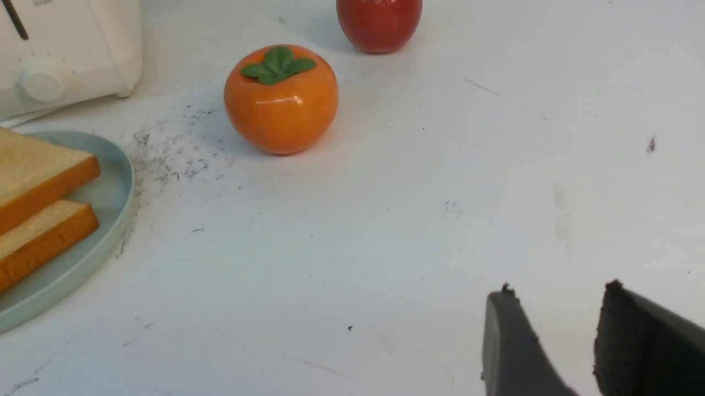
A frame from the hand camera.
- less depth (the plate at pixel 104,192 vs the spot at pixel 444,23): the plate at pixel 104,192
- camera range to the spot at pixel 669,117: 38 centimetres
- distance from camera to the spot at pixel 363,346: 25 centimetres
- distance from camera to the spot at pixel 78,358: 26 centimetres
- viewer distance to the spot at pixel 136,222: 34 centimetres
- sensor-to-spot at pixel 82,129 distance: 43 centimetres
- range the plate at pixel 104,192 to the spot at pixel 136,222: 4 centimetres
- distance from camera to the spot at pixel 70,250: 31 centimetres
